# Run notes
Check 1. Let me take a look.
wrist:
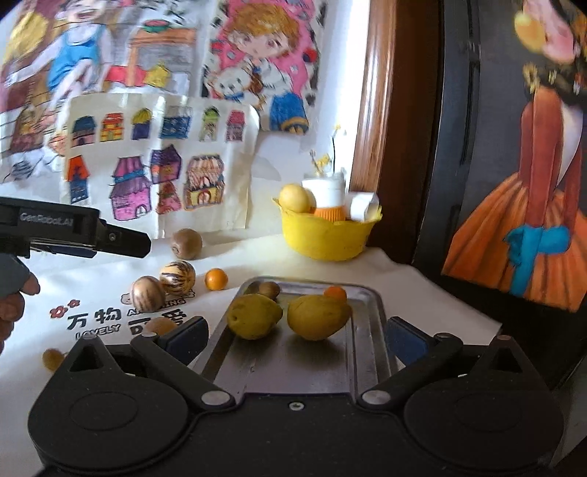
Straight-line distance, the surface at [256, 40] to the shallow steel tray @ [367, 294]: 507 millimeters.
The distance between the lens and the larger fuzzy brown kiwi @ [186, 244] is 449 millimeters.
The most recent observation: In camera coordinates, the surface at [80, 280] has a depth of 348 millimeters.
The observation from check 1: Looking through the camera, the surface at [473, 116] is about 547 millimeters away.
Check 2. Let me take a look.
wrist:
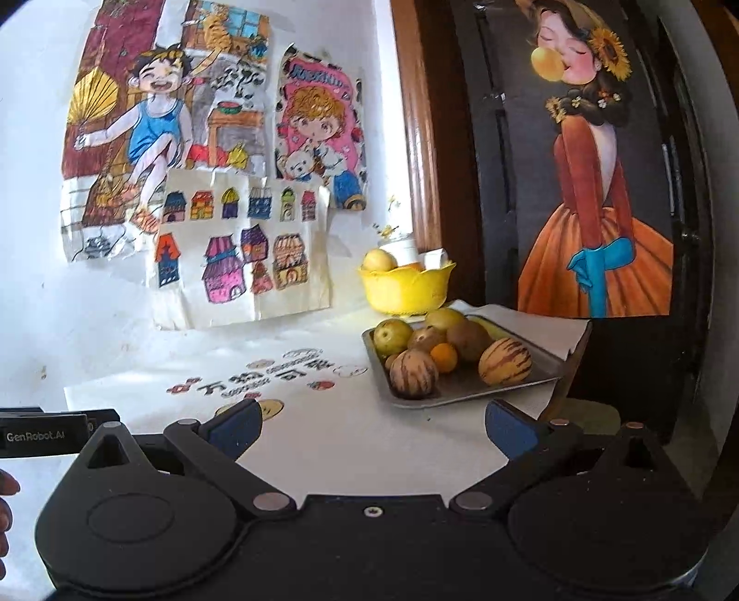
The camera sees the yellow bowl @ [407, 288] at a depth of 650 millimeters.
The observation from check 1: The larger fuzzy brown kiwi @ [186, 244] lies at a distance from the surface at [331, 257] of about 261 millimeters.
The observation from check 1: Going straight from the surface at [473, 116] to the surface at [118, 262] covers 889 millimeters.
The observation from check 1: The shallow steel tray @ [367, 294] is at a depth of 394 millimeters.
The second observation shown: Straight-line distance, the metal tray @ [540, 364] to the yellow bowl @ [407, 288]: 336 millimeters.
